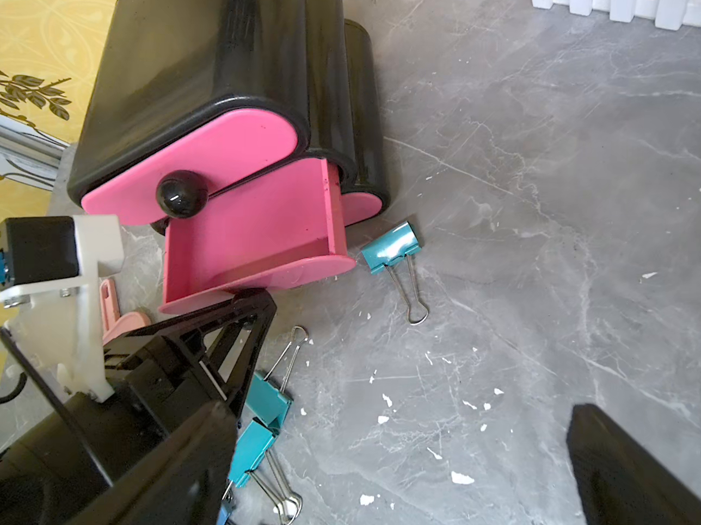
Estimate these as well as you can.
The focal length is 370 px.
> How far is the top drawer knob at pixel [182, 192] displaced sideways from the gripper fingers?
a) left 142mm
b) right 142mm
a
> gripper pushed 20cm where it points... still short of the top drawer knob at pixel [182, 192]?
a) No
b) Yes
a
